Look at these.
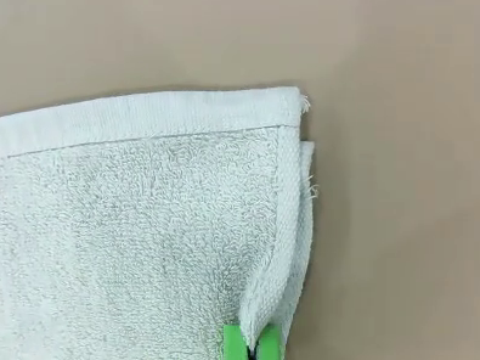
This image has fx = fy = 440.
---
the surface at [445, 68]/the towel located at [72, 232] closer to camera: the surface at [445, 68]
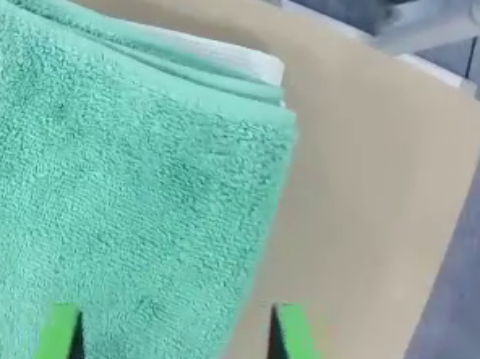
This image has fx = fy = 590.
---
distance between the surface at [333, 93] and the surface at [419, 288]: 10.9 cm
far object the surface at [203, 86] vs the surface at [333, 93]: the surface at [333, 93]
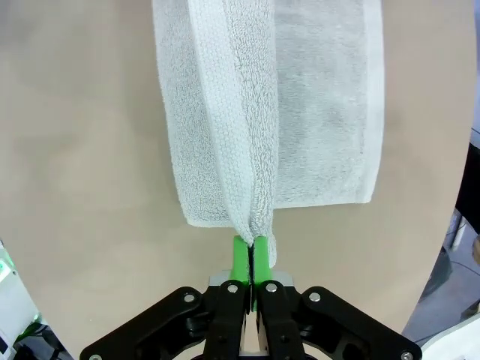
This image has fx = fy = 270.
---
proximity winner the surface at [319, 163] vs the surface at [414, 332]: the surface at [319, 163]
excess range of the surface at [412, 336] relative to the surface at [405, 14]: 172.7 cm
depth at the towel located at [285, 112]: 22.1 cm
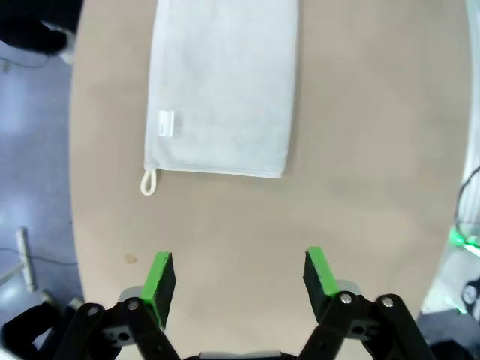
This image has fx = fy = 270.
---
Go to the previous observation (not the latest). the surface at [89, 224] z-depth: 25.2 cm
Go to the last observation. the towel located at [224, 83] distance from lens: 31.4 cm
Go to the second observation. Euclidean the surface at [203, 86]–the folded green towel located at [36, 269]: 9.0 cm
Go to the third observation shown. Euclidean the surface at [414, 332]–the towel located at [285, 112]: 270.3 cm
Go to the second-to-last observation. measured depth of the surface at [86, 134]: 21.8 cm
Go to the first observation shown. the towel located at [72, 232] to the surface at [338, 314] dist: 10.7 cm
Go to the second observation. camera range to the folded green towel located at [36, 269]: 20.2 cm
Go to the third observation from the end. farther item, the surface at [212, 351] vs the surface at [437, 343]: the surface at [437, 343]
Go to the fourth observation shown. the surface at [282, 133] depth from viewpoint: 32.5 cm
